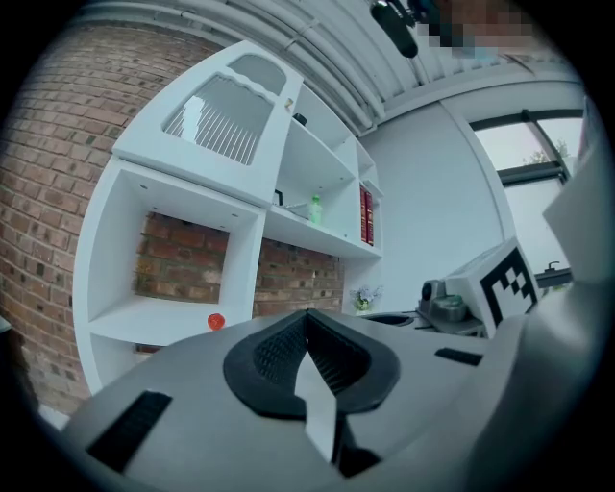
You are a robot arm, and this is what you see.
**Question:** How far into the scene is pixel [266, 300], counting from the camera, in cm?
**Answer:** Around 58.1 cm.

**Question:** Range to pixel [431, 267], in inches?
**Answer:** It's roughly 27.3 in from the lens.

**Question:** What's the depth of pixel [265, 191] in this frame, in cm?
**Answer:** Close to 26.5 cm.

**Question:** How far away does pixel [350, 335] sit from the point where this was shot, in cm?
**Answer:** I'd say 6.7 cm.

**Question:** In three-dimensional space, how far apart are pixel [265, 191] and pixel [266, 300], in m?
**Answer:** I'd say 0.476 m.

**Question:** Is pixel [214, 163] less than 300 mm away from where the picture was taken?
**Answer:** yes

